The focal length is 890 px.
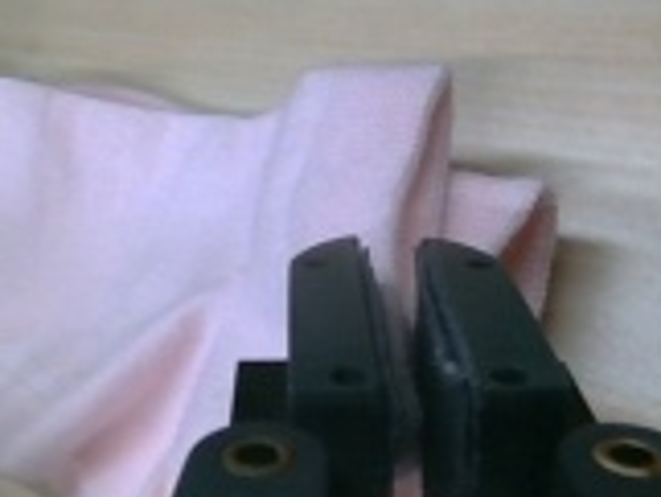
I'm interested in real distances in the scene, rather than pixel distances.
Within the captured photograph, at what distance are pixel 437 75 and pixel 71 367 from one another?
0.295 ft

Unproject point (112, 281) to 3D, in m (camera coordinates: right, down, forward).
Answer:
(-0.041, 0.006, 0.167)

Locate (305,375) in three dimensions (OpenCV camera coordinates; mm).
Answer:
(-2, 11, 75)

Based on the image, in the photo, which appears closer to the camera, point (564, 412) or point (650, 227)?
point (564, 412)

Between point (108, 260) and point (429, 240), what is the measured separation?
0.09m

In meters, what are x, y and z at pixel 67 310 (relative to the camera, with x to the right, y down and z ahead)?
(-0.051, 0.012, 0.171)

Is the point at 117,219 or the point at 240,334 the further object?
the point at 117,219

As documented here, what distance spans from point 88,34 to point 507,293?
173 millimetres

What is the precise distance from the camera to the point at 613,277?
0.420ft

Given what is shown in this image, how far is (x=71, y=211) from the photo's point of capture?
0.591 ft

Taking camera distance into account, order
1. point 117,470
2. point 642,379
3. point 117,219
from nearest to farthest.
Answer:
point 642,379, point 117,470, point 117,219

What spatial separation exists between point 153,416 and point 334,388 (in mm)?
77

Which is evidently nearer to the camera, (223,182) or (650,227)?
(650,227)

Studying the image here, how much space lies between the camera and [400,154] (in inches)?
4.50

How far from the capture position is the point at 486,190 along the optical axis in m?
0.12

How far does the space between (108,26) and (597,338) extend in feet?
0.51

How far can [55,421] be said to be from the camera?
0.16 meters

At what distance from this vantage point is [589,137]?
5.42 inches

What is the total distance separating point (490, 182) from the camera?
0.12m

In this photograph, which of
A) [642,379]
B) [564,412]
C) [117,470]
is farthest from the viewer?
[117,470]

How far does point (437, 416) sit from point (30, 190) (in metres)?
0.13

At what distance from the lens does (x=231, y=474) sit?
66 millimetres

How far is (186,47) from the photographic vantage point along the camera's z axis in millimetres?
204
